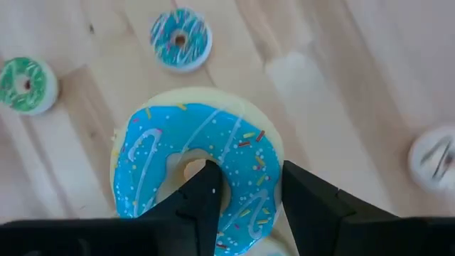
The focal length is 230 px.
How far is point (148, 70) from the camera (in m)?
0.197
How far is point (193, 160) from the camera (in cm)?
9.8
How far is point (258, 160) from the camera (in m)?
0.094
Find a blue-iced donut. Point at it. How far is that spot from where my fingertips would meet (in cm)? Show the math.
Where the fingertips would meet: pixel (250, 170), depth ≈ 10.9 cm
Blue-iced donut: pixel (180, 34), depth ≈ 17.7 cm
Ahead = object depth - fingertip depth = 17.7 - 10.9 = 6.8 cm
Right of the fingertips ≈ -4.7 cm
Down from the fingertips ≈ -9.2 cm
Distance = √(ahead² + right² + down²) = √(6.8² + (-4.7)² + (-9.2)²) = 12.4 cm
